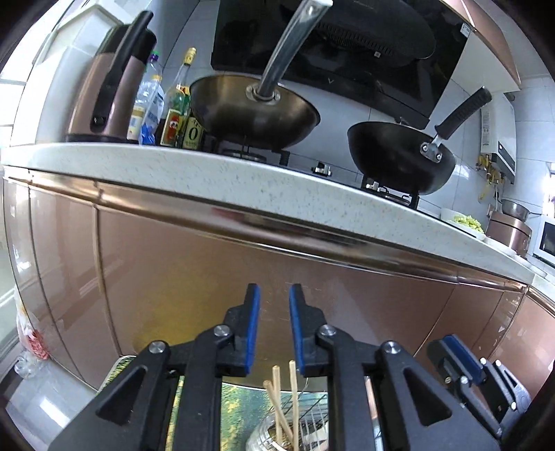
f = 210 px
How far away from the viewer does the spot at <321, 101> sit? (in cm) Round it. 69 centimetres.
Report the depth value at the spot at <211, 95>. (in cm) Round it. 35 centimetres.
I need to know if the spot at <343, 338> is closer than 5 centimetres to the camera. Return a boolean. False
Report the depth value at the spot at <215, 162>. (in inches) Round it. 8 inches.
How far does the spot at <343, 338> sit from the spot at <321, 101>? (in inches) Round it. 33 inches.
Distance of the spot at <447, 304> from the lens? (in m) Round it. 0.27 metres.
